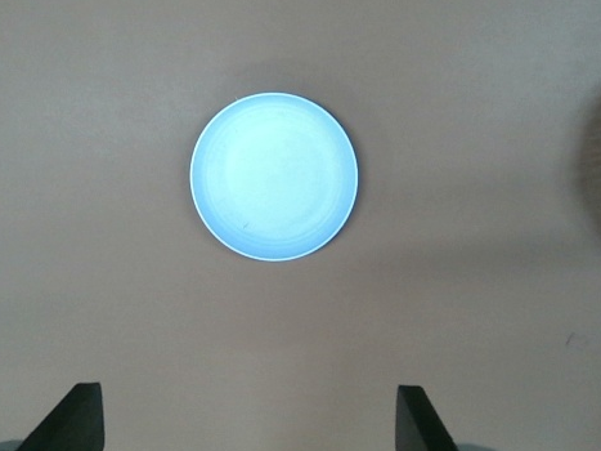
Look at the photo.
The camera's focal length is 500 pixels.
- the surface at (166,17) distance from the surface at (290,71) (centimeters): 15.9
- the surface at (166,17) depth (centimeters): 58.1
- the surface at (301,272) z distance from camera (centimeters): 62.9
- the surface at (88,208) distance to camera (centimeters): 62.1
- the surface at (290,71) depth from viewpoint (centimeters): 58.9
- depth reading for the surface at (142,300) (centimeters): 63.9
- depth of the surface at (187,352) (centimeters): 64.9
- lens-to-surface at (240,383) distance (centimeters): 65.5
